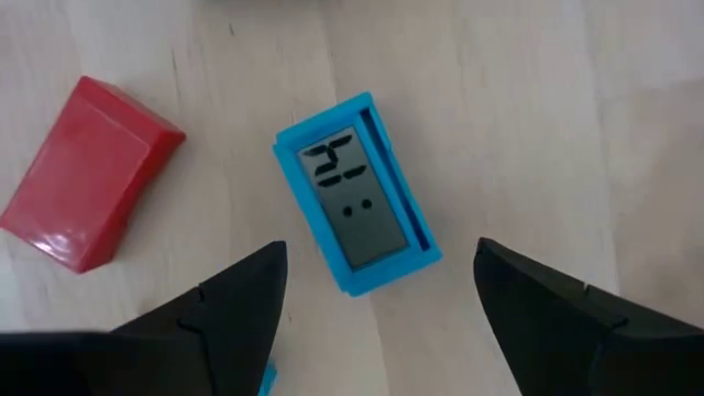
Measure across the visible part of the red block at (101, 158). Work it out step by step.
Real size ≈ 6.1 cm
Opposite edges: (45, 252), (136, 102)
Size in pixels = √((136 - 45)² + (252 - 102)²) = 175 px
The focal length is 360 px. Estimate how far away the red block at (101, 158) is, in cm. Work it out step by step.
Depth = focal length · real size / size in pixels = 360 · 6.1 / 175 = 12.5 cm
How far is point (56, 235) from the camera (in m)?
0.124
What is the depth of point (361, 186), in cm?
12.3
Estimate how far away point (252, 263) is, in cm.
8.8
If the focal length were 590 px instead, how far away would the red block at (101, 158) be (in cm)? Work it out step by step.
Depth = focal length · real size / size in pixels = 590 · 6.1 / 175 = 20.6 cm
